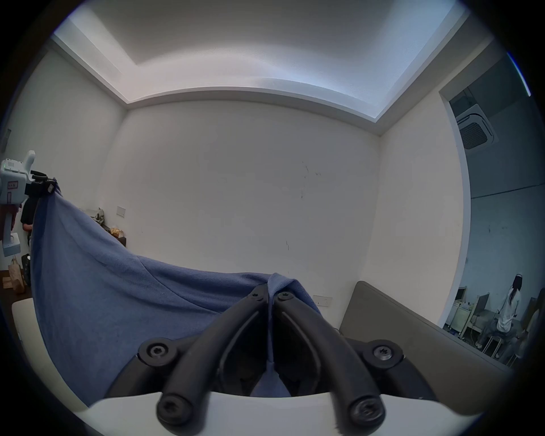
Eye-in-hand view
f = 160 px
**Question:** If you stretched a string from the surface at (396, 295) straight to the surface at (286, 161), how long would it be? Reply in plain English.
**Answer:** Around 123.9 cm, point to point.

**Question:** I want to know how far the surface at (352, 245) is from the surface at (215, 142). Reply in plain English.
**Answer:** About 145.9 cm apart.

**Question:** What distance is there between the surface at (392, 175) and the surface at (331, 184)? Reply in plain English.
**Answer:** It's about 52.7 cm.

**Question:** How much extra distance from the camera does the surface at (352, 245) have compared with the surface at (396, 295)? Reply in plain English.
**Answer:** 48.6 cm, approximately.

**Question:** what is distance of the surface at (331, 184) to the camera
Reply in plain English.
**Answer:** It's 122.6 cm away.

